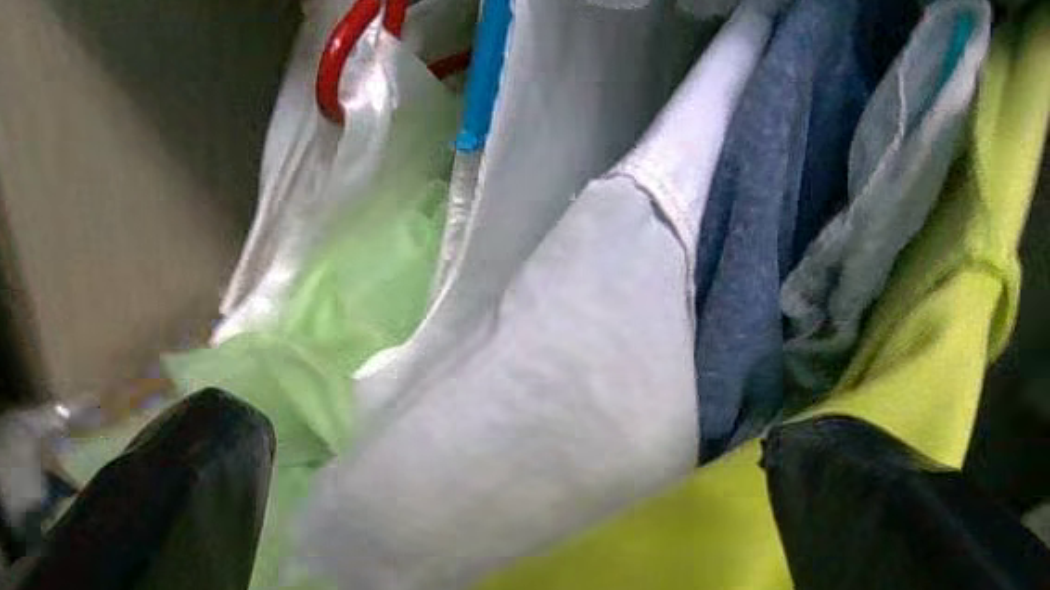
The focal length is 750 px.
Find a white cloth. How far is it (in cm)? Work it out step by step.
Pixel: (911, 125)
Edges: (849, 178), (926, 214)
Size in the image = √((926 - 849)² + (214 - 178)²) = 85 px
Actual size ≈ 2.1 cm
Depth = focal length × actual size / size in the image = 750 × 2.1 / 85 = 18.5 cm
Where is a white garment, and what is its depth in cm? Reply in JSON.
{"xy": [557, 422], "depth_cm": 18.8}
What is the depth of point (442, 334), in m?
0.252
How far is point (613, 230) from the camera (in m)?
0.169
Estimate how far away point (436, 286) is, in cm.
24.6
